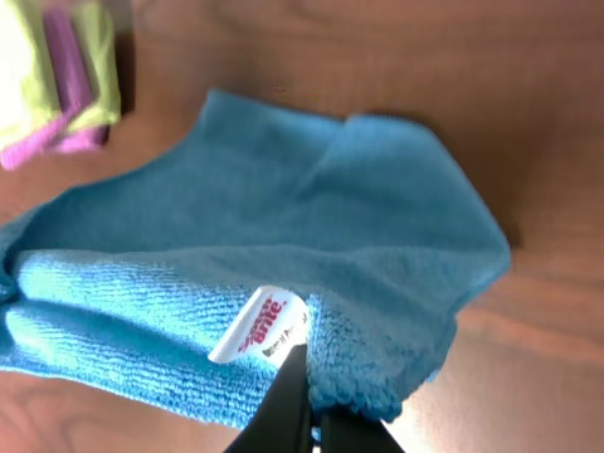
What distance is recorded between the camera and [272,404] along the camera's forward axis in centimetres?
6.5

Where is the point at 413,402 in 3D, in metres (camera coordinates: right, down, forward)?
(0.076, 0.120, 0.275)

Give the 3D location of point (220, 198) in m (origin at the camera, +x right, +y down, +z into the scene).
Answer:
(-0.068, -0.024, 0.346)

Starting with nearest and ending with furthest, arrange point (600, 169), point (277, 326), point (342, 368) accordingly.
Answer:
point (342, 368) < point (277, 326) < point (600, 169)

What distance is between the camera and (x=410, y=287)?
0.216 m

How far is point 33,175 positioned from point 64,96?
0.589 feet

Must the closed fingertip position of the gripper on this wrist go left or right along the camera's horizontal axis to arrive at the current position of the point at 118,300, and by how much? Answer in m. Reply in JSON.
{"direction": "left", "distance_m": 0.086}

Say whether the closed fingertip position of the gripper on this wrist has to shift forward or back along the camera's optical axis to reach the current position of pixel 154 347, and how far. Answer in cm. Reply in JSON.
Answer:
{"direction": "forward", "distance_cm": 8.2}

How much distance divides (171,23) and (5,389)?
50.0 centimetres

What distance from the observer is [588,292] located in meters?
0.229

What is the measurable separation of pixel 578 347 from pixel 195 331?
214mm

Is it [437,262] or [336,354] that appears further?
[437,262]

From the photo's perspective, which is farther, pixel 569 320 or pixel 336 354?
pixel 569 320

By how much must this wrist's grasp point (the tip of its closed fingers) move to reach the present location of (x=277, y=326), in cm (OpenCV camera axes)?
(-1.0, -0.5, 2.7)

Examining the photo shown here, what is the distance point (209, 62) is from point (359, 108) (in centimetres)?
17.0

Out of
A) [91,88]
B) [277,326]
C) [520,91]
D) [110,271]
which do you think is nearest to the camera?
[277,326]

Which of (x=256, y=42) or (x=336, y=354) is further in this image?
(x=256, y=42)

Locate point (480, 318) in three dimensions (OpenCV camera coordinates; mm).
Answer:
(114, 59, 257)

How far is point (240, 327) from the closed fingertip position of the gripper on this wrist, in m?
0.035

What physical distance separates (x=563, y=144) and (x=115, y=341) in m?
0.268

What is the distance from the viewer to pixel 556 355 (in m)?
0.234

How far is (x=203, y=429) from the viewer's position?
0.366 m

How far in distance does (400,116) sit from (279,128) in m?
0.103

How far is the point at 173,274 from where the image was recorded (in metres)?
0.184

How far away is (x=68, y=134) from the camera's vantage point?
454mm

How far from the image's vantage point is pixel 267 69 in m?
0.357

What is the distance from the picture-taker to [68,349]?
194 millimetres
